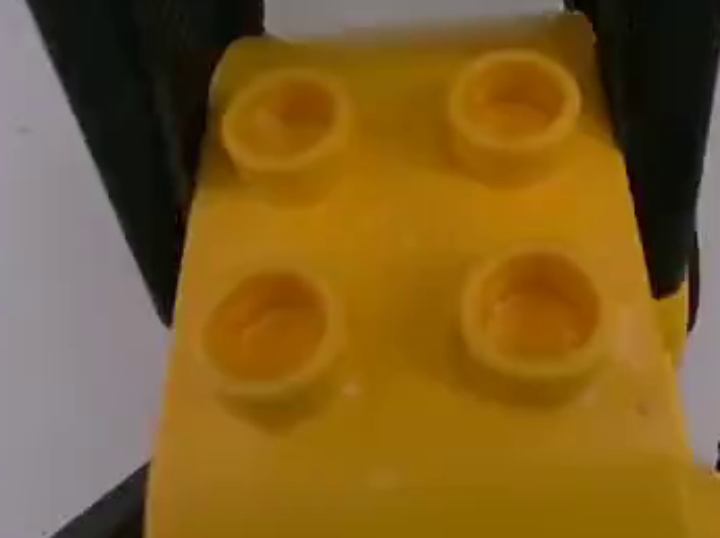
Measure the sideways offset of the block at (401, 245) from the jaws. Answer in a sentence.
It's 0.5 centimeters to the left.

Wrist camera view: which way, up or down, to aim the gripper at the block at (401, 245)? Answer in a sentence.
Move up in the image.

